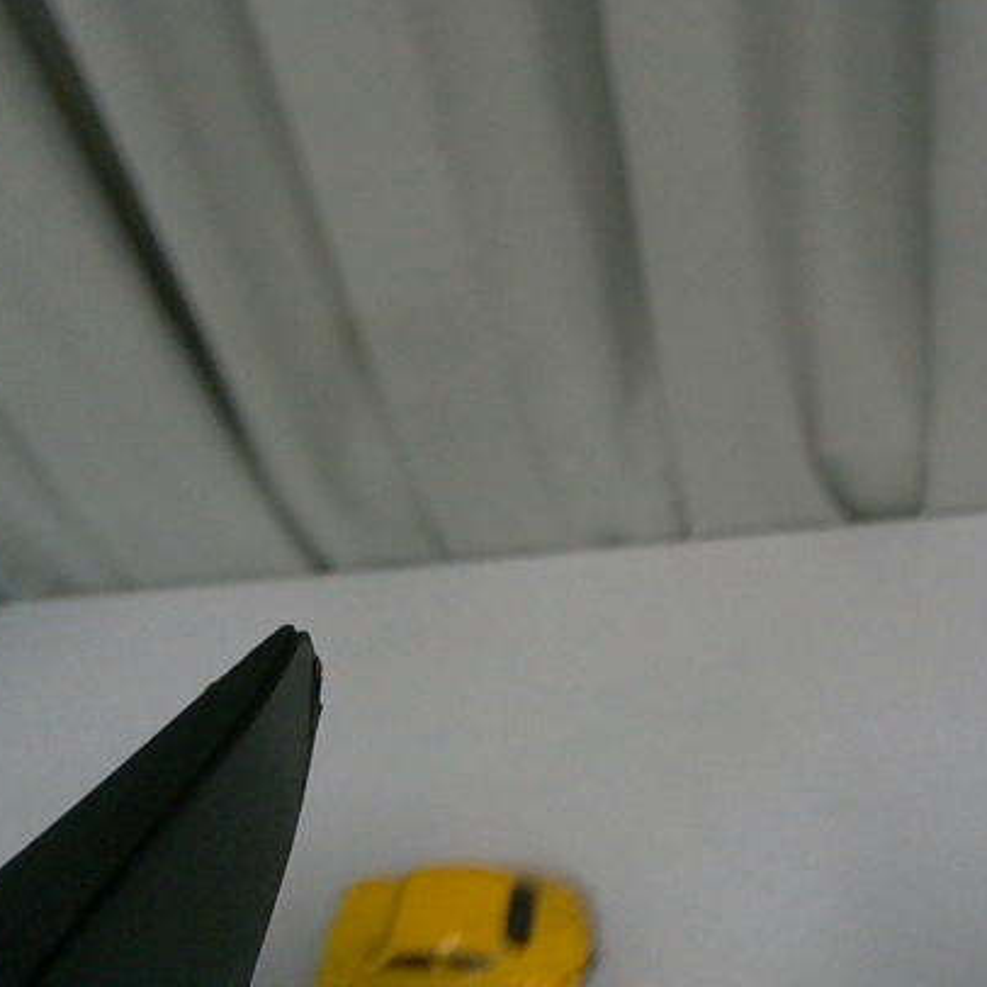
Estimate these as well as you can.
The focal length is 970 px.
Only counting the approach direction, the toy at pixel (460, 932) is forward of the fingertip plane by 12.9 centimetres.
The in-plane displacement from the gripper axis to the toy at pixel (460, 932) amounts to 5.3 centimetres to the left and 26.3 centimetres down.
